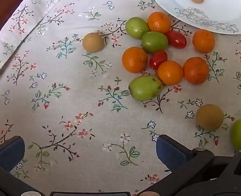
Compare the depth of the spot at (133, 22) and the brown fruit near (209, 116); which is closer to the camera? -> brown fruit near (209, 116)
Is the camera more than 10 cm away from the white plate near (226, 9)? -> Yes.
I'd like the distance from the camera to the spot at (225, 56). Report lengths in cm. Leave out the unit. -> 24.8
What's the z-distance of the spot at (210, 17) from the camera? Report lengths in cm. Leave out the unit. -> 27.8
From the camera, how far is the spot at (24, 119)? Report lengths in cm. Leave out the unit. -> 23.8
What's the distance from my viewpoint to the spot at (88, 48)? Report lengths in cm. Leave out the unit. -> 26.2
